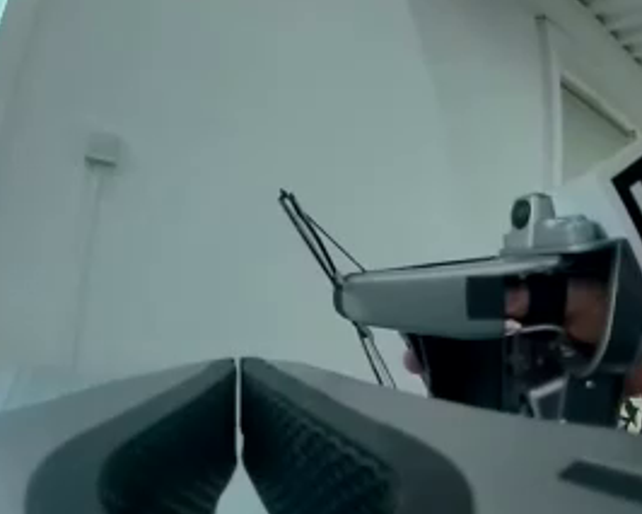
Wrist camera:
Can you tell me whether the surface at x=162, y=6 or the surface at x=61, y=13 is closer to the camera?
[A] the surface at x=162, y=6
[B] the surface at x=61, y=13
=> [B] the surface at x=61, y=13
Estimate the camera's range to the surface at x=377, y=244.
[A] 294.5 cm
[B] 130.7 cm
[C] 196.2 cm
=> [B] 130.7 cm
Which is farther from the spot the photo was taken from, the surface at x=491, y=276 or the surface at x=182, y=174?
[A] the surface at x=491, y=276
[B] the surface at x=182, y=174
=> [B] the surface at x=182, y=174
